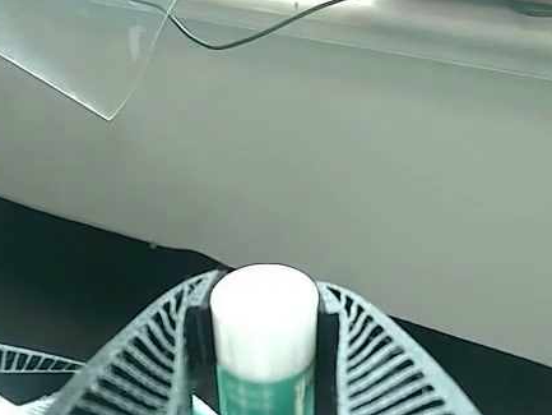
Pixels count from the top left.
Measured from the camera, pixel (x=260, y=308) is 115 mm away.
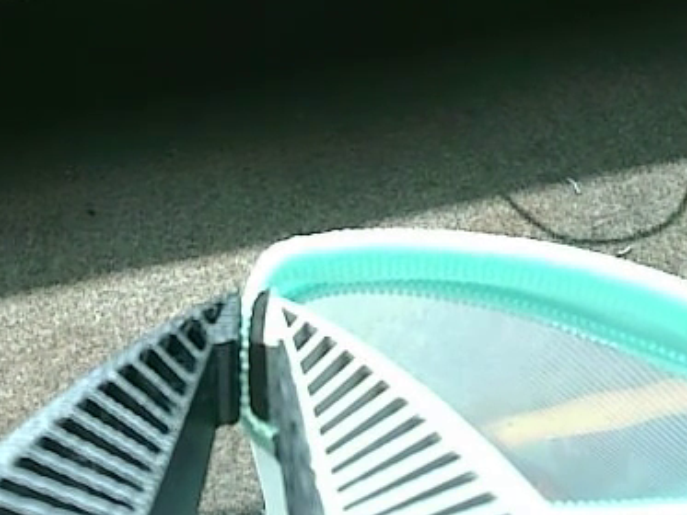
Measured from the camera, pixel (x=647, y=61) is 312 mm away.
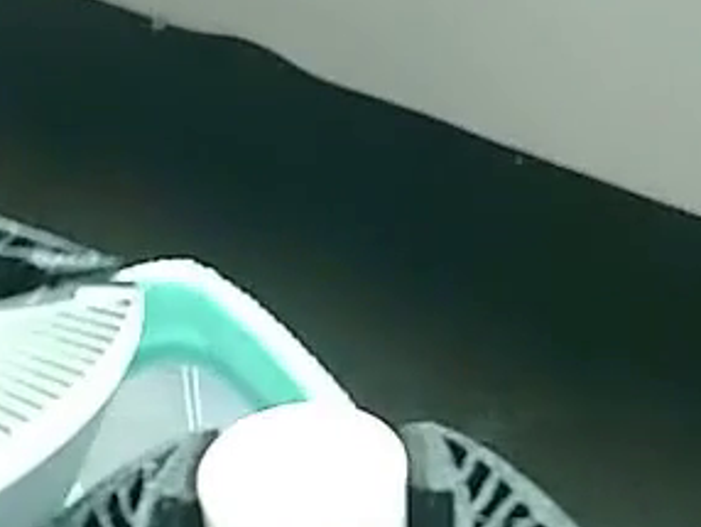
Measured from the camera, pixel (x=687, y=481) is 294 mm away.
